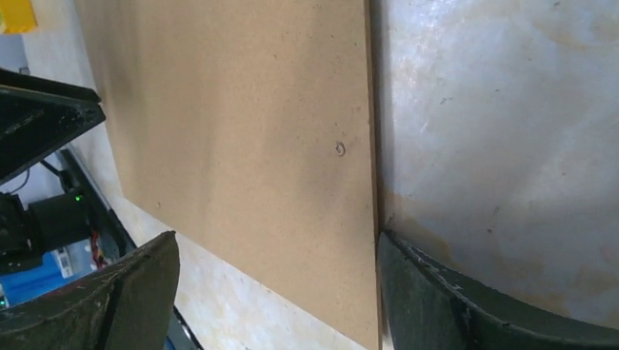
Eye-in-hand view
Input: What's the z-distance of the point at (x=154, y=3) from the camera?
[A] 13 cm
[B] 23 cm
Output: [B] 23 cm
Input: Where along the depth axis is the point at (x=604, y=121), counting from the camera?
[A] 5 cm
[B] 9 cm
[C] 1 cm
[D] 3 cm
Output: [B] 9 cm
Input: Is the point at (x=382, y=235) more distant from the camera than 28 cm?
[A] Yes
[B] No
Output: [B] No
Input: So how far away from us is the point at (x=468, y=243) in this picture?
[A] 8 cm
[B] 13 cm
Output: [B] 13 cm
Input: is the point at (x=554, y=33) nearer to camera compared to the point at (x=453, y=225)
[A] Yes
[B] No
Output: [A] Yes
